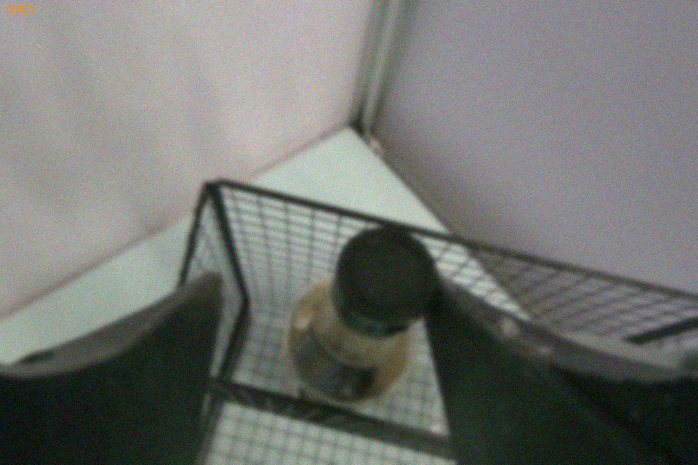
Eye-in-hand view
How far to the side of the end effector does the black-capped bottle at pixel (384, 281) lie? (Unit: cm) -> About 1.8cm right.
